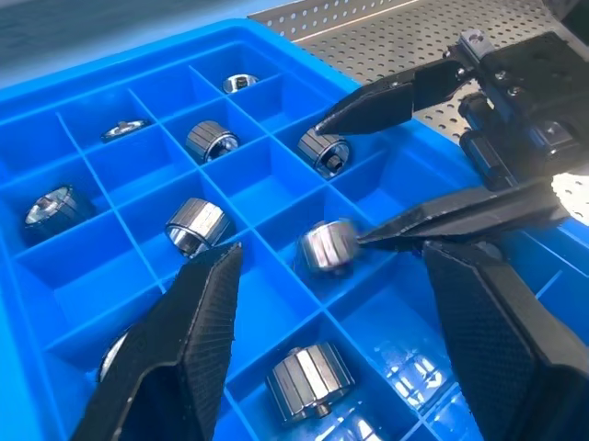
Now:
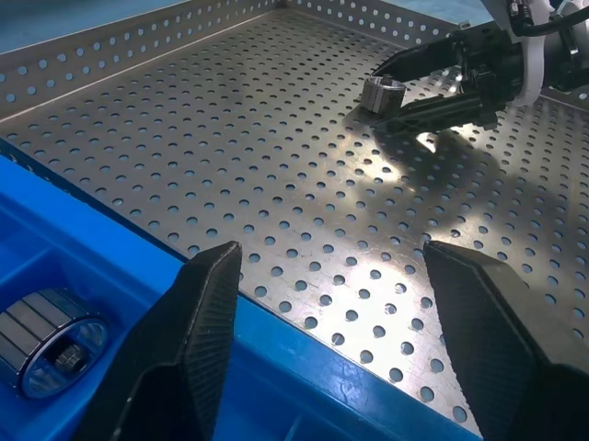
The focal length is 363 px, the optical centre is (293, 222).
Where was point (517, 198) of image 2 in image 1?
out of view
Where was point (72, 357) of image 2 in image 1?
[334, 161]
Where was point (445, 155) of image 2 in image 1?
out of view
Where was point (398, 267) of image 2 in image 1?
hidden
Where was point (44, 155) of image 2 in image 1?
hidden
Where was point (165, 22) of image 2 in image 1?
out of view
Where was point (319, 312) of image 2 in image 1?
hidden
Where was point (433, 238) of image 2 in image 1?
[578, 169]
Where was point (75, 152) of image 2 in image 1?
hidden
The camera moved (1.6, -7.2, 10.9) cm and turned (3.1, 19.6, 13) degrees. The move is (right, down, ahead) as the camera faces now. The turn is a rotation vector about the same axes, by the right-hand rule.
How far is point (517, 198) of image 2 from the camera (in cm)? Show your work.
In image 1: out of view, so can't triangulate
Depth by eye ~ 26.2 cm
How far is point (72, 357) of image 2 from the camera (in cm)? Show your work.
In image 1: (334, 161)
Lens distortion: small
With the camera's turn undone = (334, 161) rotated by (-3.1, -19.6, -13) degrees = (196, 186)
Shift in y = 186 - 357 = -171 px
Pixels from centre = 186 - 222 = -36 px
Depth = (focal length * move down - pixels from centre * move ahead) / shift = (363 * (-7.2) - (-36) * 10.9) / (-171) = (-2613.6 - (-392.4)) / (-171) = -2221.2 / (-171) = 13.0 cm
